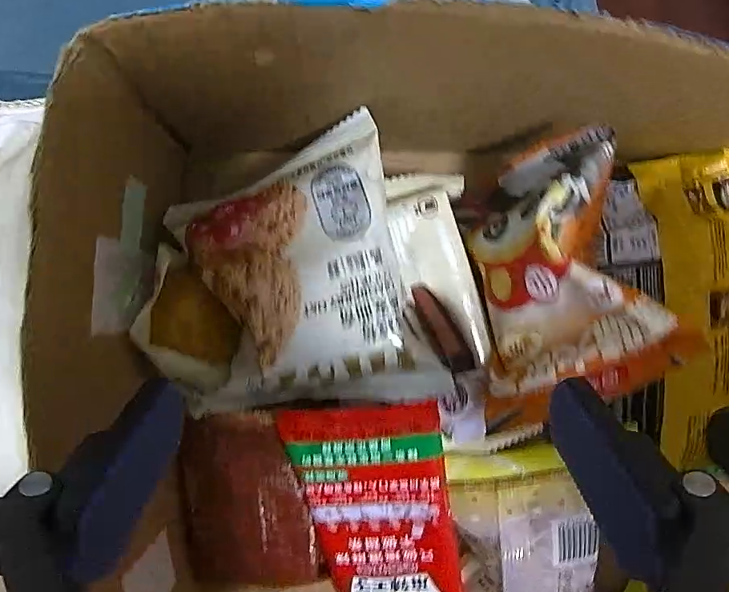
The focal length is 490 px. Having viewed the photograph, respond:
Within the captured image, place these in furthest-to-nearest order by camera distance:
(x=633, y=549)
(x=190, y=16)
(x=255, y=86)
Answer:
(x=255, y=86) > (x=190, y=16) > (x=633, y=549)

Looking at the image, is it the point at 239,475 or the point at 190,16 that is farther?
the point at 239,475

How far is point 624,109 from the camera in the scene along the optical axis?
151 millimetres

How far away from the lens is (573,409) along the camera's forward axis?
9.6cm

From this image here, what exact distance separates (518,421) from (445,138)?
0.110 metres

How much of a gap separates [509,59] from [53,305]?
14.3 cm

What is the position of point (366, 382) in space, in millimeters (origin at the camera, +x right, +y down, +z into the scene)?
(1, 28, 158)

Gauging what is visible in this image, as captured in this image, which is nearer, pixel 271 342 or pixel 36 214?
pixel 36 214

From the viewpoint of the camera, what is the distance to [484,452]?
0.181 metres

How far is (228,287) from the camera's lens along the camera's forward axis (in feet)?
0.514

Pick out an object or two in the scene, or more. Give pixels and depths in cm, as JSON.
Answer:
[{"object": "orange panda snack bag", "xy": [553, 276], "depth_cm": 14.7}, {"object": "cardboard box", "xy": [441, 76], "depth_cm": 13.5}, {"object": "red pack", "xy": [377, 500], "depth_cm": 17.5}, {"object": "white cranberry oat cookie pack", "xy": [313, 260], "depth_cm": 15.2}]

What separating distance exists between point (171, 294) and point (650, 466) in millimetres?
149

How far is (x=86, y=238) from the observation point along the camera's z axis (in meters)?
0.125

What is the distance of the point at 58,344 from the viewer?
0.114m

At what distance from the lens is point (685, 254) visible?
7.04 inches

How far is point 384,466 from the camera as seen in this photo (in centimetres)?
17.1

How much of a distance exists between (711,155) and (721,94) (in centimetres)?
6.5

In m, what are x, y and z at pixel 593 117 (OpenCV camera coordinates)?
(0.085, -0.064, 0.158)
